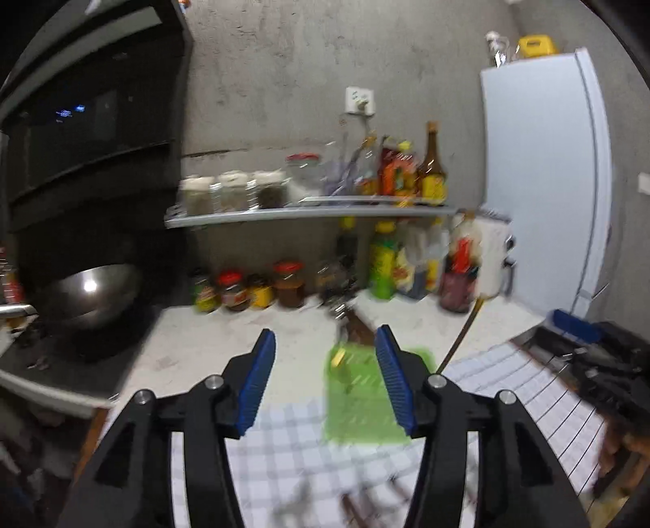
1. Which one is farther, camera-wise: point column 398, row 296 or point column 431, row 414?
1) point column 398, row 296 2) point column 431, row 414
1
2. Which one is farther, camera-wise: point column 306, row 469 or point column 286, row 427?
1) point column 306, row 469 2) point column 286, row 427
2
3. what is distance of point column 251, row 286 to the camera
1) 32.8 cm 2) 316.2 cm 3) 69.8 cm 4) 148.6 cm
3
4. What is the distance between point column 306, row 469 and point column 286, row 427, measured point to point?
1) 4.2 cm 2) 8.4 cm 3) 16.9 cm 4) 2.1 cm
2
